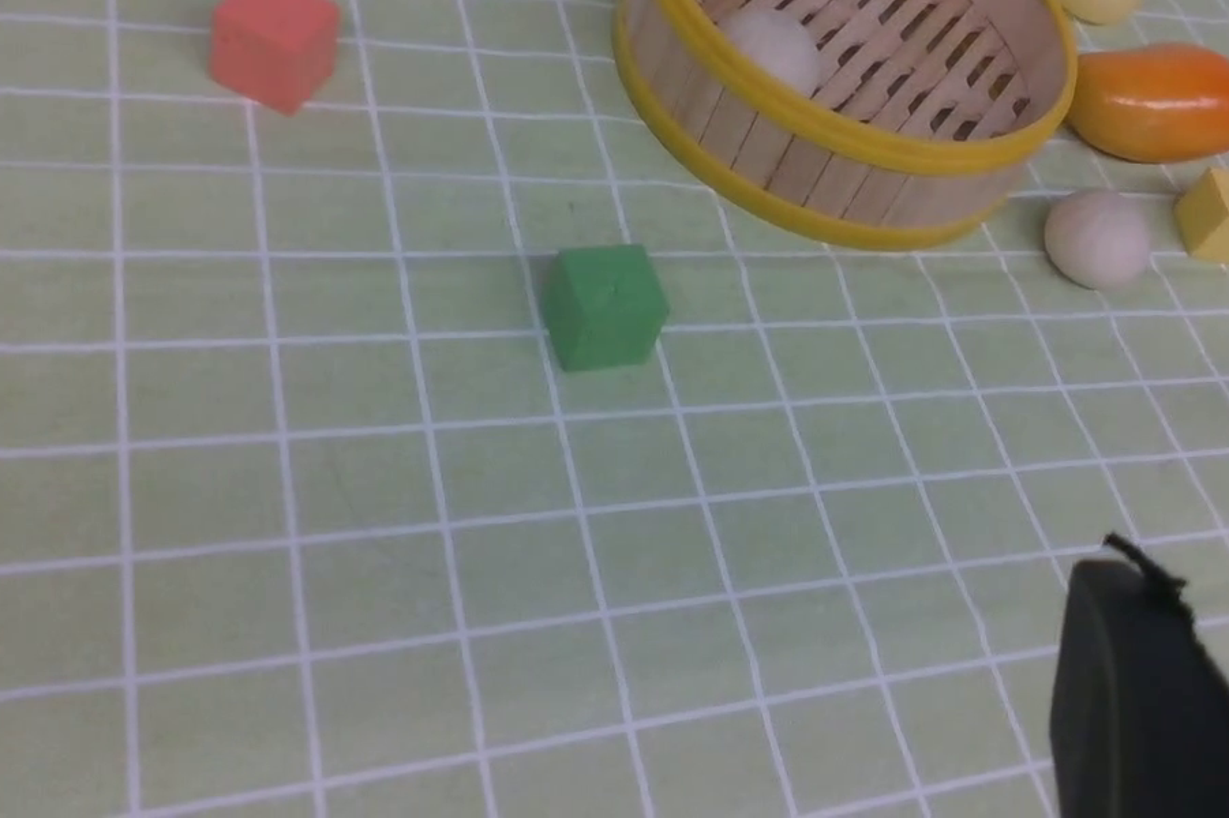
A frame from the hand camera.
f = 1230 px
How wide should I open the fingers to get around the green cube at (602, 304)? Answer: Around 5.1 centimetres, I'd say.
